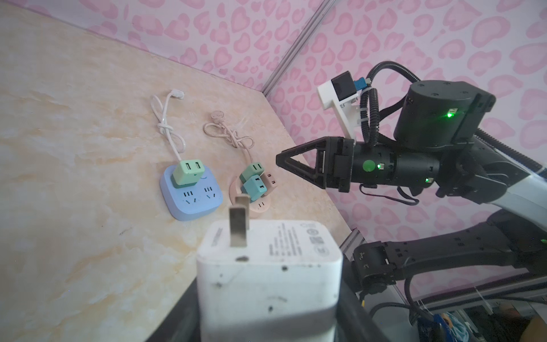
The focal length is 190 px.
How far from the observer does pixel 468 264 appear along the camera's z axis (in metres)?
0.361

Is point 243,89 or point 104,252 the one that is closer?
point 104,252

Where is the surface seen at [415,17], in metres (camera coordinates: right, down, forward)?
(0.482, -0.462, 0.615)

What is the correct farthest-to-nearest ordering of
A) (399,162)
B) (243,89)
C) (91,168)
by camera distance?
(243,89)
(91,168)
(399,162)

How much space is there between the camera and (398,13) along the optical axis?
64.0 cm

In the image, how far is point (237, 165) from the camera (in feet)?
1.697

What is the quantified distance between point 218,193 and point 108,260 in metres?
0.185

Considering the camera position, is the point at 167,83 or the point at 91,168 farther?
the point at 167,83

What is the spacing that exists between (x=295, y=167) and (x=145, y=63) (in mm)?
505

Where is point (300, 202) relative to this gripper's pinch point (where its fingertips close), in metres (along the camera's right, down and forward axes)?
(0.109, 0.043, 0.513)

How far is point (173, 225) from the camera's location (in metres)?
0.324

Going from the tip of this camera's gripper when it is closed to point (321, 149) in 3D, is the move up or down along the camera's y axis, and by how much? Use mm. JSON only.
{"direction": "up", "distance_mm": 78}

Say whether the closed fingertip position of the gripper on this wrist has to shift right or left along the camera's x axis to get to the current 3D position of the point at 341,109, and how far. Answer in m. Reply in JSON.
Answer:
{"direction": "right", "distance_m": 0.104}

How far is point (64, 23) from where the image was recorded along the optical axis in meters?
0.441

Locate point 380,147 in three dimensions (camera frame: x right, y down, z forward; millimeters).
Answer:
(154, -29, 257)

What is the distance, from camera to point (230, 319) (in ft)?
0.220

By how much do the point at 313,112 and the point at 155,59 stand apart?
0.611 m

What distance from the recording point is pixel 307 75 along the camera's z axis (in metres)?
0.855

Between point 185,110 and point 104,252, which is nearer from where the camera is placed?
point 104,252

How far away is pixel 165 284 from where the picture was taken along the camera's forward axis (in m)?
0.272

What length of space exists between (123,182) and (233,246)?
1.072 ft

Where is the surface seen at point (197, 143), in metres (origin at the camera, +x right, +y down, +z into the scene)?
(-0.169, -0.063, 0.468)

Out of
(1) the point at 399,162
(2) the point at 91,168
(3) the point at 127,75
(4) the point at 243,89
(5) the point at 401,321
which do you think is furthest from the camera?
(4) the point at 243,89

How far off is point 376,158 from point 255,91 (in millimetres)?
743

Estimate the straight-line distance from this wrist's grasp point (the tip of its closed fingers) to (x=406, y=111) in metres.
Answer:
0.239

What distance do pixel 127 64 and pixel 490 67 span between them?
963 millimetres

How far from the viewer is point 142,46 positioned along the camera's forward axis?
0.559m
